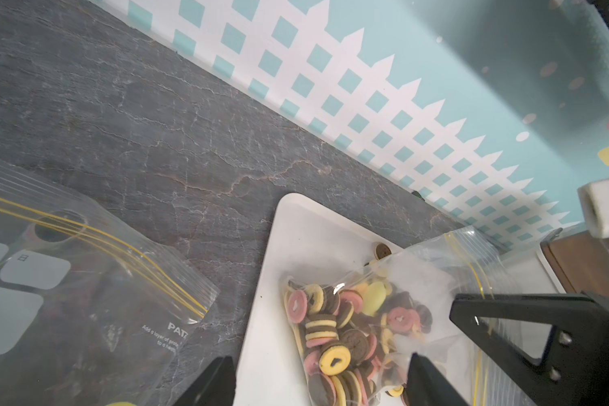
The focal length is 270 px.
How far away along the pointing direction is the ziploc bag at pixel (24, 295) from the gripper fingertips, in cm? 5.9
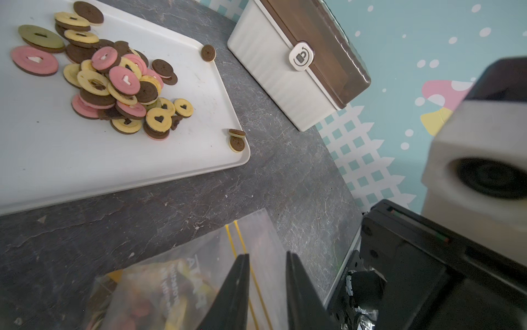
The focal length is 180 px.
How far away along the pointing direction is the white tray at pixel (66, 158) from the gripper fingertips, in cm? 10.2
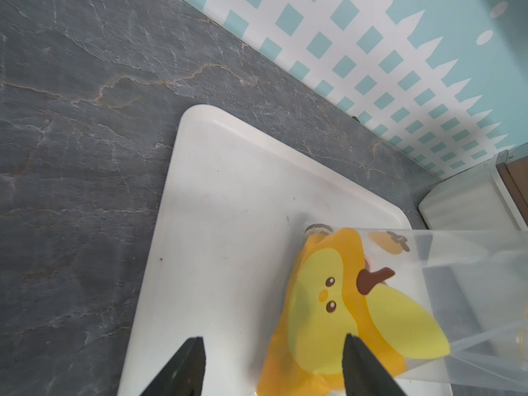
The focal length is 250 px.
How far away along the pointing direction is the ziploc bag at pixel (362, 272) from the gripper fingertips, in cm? 7.2
